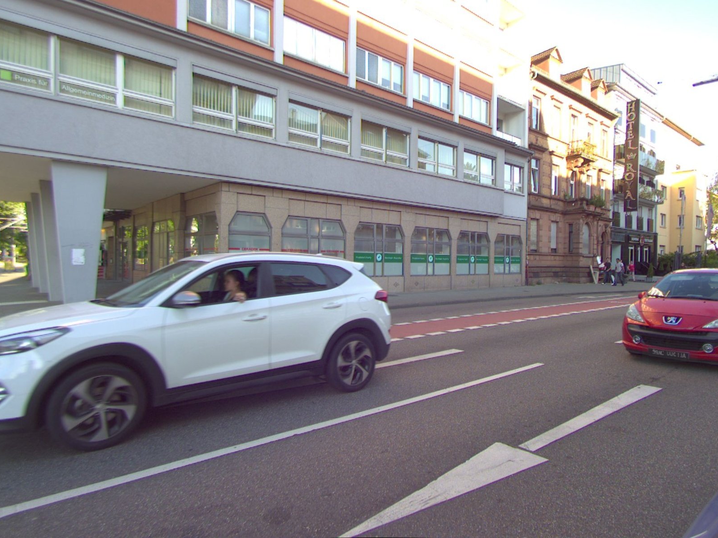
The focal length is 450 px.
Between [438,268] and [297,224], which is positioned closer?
[297,224]

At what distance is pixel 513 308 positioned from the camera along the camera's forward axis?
49.7ft

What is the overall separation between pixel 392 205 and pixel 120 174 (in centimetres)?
1063

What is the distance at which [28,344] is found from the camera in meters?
3.83

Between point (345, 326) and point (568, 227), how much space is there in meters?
29.2

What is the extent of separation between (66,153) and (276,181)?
20.3ft

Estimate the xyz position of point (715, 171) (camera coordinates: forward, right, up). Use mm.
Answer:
(45853, 38253, 10043)

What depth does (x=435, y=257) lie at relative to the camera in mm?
22125

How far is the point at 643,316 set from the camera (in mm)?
7293

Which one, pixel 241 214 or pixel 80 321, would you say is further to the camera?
pixel 241 214

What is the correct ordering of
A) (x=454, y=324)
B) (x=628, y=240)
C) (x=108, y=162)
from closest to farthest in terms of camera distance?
(x=454, y=324) → (x=108, y=162) → (x=628, y=240)

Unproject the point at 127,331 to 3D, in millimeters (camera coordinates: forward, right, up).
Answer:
(3955, -1995, -520)

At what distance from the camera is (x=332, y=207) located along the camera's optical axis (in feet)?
59.3

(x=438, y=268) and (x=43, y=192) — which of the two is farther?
(x=438, y=268)

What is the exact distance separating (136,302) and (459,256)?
2007 cm

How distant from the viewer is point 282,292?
4.97 meters

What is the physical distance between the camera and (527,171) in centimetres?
2686

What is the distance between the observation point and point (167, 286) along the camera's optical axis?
5.54 m

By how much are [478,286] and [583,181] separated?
571 inches

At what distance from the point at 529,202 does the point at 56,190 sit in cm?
2398

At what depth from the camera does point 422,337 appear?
30.0 feet

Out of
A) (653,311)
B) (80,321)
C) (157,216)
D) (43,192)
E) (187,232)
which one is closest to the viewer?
(80,321)

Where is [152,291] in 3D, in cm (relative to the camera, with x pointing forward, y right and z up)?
(548, -247, -26)
